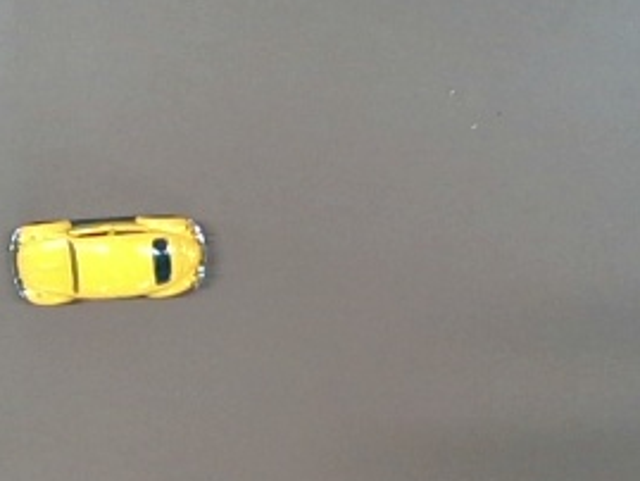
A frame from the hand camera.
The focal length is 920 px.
- How wide does the hand have to open to take the yellow beetle car located at 115,258 (mm)?
- ~47mm
- How long does the yellow beetle car located at 115,258 measure from end to end (mm)?
- ~109mm
